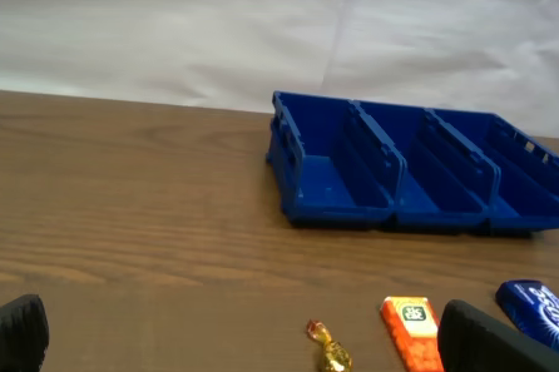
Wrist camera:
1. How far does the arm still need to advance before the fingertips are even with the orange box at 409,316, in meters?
0.16 meters along the approach axis.
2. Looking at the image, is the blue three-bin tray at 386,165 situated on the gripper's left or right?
Right, as far as I can tell.
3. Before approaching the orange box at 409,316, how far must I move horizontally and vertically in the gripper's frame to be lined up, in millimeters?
The in-plane displacement from the gripper axis to the orange box at 409,316 amounts to 121 millimeters to the right and 158 millimeters down.
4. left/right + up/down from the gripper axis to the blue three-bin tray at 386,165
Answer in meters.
Move the gripper 0.13 meters to the right and 0.09 meters down.
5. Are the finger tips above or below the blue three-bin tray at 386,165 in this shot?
The finger tips appear below the blue three-bin tray at 386,165 in the shot.
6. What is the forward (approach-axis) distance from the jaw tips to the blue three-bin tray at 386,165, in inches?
Approximately 12 inches.
